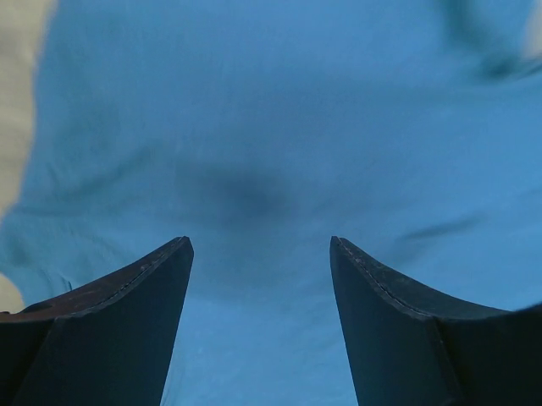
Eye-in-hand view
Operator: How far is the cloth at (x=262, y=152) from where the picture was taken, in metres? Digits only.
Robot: 0.185
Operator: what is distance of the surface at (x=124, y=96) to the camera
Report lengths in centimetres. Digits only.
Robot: 17.5
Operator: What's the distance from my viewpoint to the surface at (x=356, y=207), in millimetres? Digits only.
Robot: 195
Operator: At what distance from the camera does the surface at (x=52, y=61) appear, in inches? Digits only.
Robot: 6.6
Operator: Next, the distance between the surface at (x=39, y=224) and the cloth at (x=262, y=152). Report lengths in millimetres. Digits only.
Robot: 140
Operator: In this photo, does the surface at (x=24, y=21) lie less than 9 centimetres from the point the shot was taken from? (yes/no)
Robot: no
